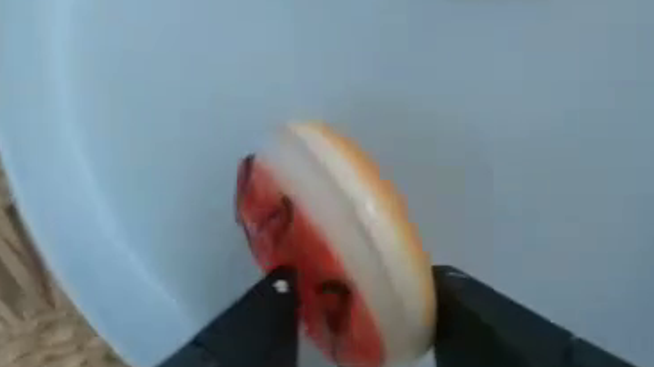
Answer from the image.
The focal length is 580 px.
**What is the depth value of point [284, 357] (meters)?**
0.084

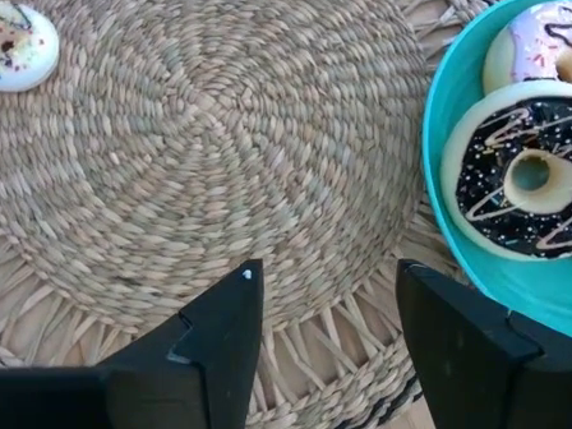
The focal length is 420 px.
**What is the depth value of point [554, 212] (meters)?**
0.182

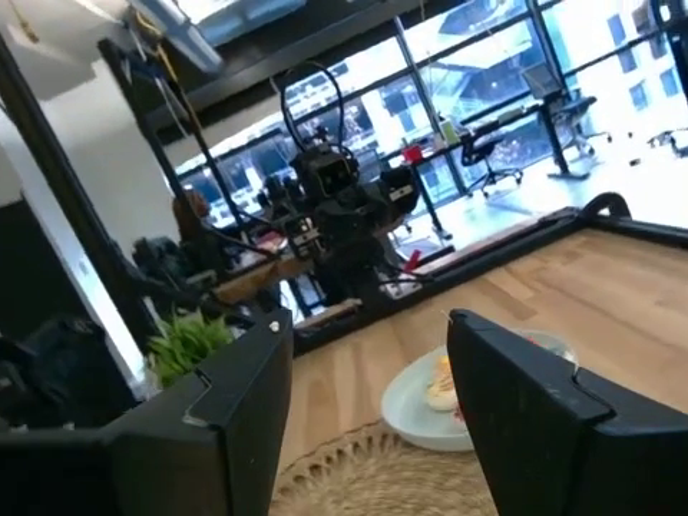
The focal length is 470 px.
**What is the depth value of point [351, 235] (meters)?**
0.590

